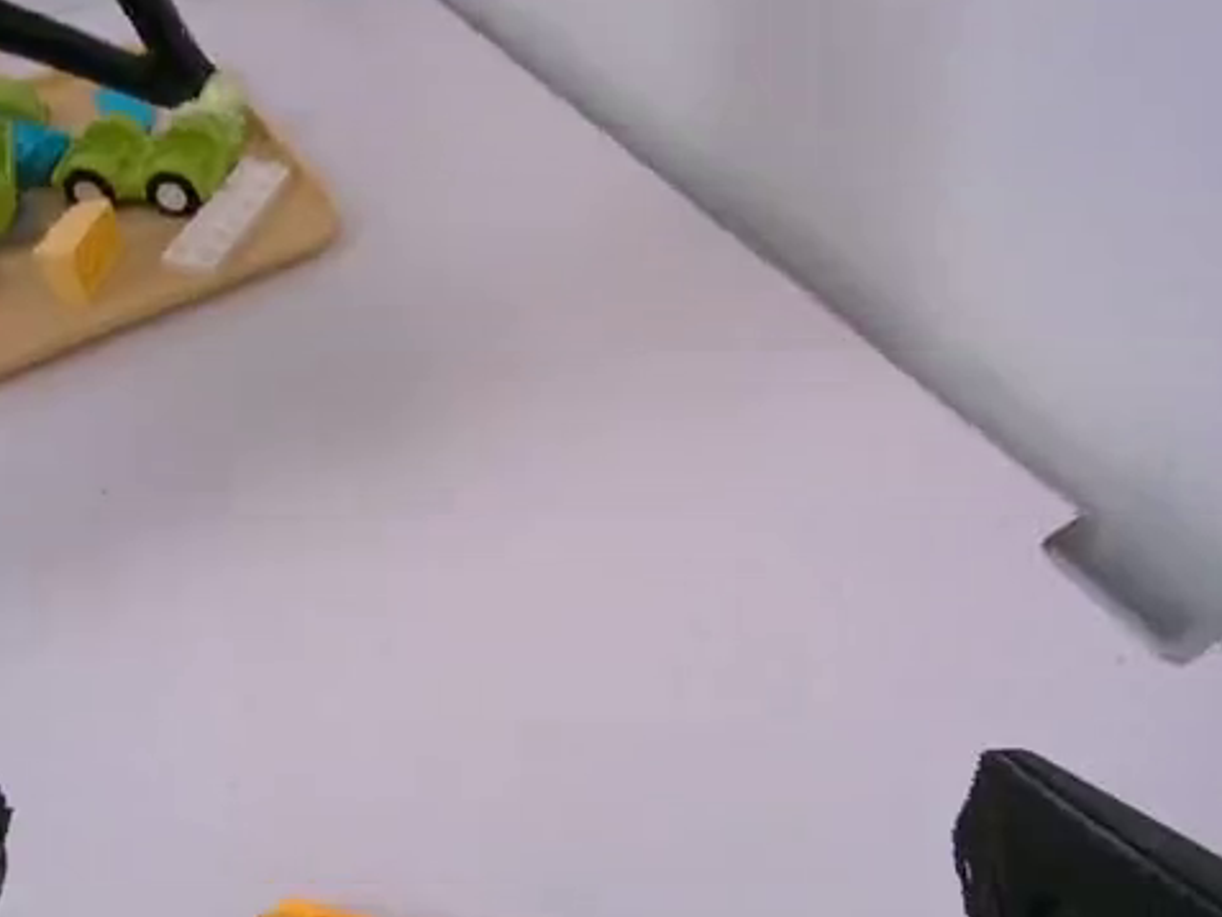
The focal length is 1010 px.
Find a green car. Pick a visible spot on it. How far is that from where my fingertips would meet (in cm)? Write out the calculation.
Where the fingertips would meet: at (489, 813), depth ≈ 9.5 cm
Green car: at (175, 170), depth ≈ 55.3 cm
Ahead = object depth - fingertip depth = 55.3 - 9.5 = 45.8 cm
Right of the fingertips ≈ -17.0 cm
Down from the fingertips ≈ -18.6 cm
Distance = √(ahead² + right² + down²) = √(45.8² + (-17.0)² + (-18.6)²) = 52.3 cm
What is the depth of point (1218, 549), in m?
0.398
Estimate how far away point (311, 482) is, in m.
0.442
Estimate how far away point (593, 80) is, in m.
0.657
